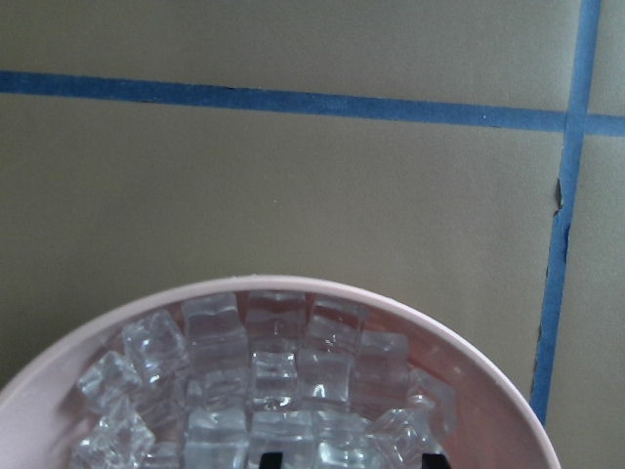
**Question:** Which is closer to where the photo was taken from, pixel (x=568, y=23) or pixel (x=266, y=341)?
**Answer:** Pixel (x=266, y=341), by the look of it.

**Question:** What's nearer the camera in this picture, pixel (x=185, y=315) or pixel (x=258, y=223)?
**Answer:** Pixel (x=185, y=315).

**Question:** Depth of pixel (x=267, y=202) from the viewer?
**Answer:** 22.3 cm, roughly.

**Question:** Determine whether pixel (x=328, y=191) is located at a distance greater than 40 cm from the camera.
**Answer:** no

